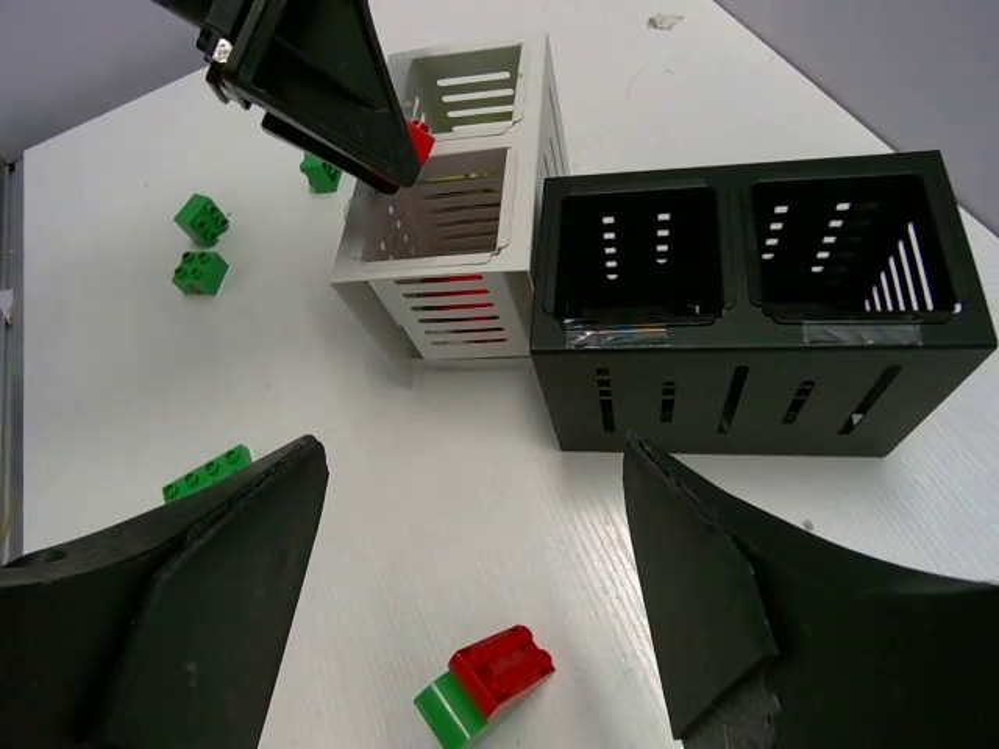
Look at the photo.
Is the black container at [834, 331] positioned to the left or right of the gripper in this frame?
right
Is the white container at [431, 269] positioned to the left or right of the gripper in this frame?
left
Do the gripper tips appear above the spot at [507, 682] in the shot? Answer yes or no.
Yes.
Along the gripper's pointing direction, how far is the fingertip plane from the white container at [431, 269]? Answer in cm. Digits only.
15.9
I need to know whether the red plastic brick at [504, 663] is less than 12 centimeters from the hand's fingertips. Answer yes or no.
No.
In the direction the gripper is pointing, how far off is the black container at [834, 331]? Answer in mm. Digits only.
96
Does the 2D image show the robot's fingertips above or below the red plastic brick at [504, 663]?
Above.
